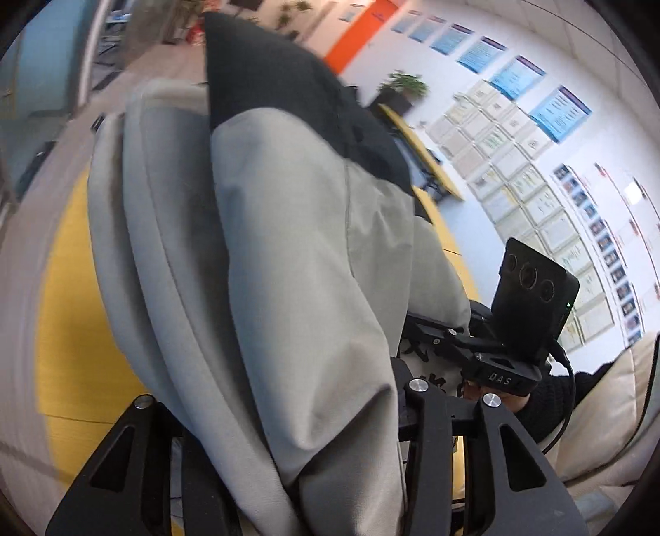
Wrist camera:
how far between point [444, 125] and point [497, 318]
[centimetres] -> 275.2 cm
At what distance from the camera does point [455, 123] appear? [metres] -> 1.987 m
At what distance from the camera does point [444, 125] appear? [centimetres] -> 210.1 cm
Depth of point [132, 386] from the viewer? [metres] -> 0.190 m
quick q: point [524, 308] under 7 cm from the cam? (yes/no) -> no
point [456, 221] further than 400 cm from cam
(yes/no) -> no
